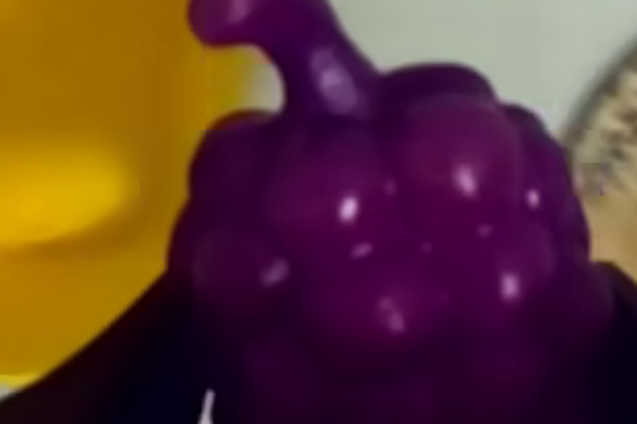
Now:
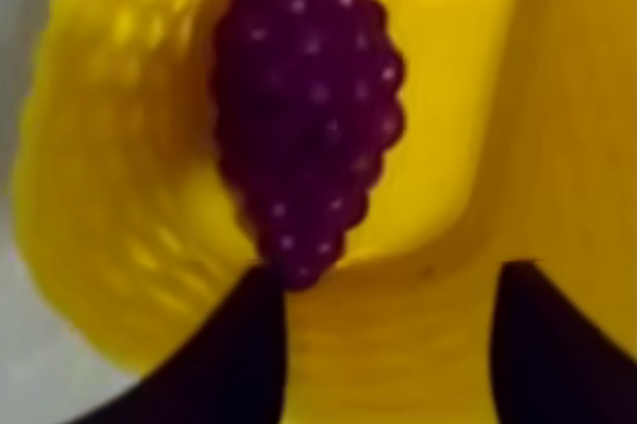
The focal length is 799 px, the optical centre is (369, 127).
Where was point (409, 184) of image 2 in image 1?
[96, 168]
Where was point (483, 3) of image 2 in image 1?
[136, 2]
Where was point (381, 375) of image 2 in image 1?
[43, 333]
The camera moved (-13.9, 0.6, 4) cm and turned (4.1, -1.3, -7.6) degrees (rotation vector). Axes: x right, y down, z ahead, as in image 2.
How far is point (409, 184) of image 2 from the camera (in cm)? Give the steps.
In image 1: (96, 168)
Lens distortion: too large to triangulate
Estimated depth ~ 32.0 cm
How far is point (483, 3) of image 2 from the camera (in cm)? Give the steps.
In image 1: (136, 2)
Lens distortion: too large to triangulate
Estimated depth ~ 32.0 cm
